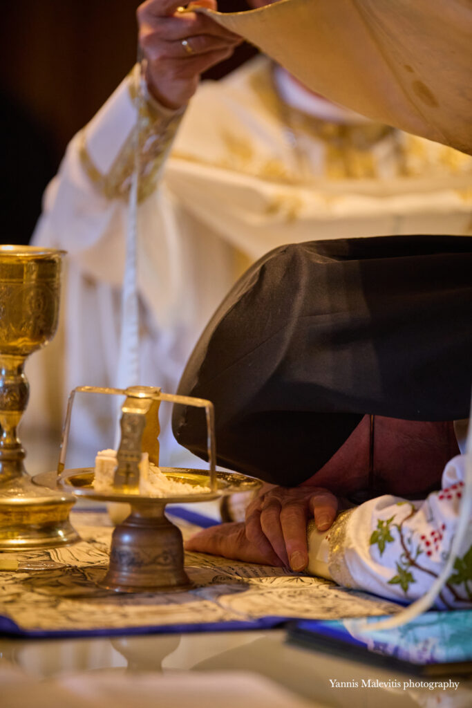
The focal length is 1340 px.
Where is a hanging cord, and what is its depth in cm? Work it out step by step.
Location: (131, 263)
Edges: (117, 441), (140, 48)
Apparent size = sqrt((140 - 117)**2 + (441 - 48)**2) = 394 px
Actual size ~ 48.2 cm
Depth = focal length * actual size / apparent size = 1340 * 48.2 / 394 = 163.9 cm
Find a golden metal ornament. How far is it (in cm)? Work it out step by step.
Location: (147, 518)
Edges: (143, 386), (151, 590)
Apparent size = sqrt((151 - 143)**2 + (590 - 386)**2) = 204 px
Actual size ~ 17.9 cm
Depth = focal length * actual size / apparent size = 1340 * 17.9 / 204 = 117.6 cm
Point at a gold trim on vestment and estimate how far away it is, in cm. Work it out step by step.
Location: (126, 157)
Edges: (109, 198), (157, 107)
Apparent size = sqrt((157 - 109)**2 + (198 - 107)**2) = 103 px
Actual size ~ 14.3 cm
Depth = focal length * actual size / apparent size = 1340 * 14.3 / 103 = 186.0 cm
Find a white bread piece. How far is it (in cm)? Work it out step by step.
Location: (110, 468)
Edges: (95, 471), (148, 470)
Apparent size = sqrt((148 - 95)**2 + (471 - 470)**2) = 53 px
Actual size ~ 4.6 cm
Depth = focal length * actual size / apparent size = 1340 * 4.6 / 53 = 116.3 cm
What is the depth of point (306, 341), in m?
1.275
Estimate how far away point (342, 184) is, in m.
2.518
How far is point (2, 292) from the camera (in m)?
1.343
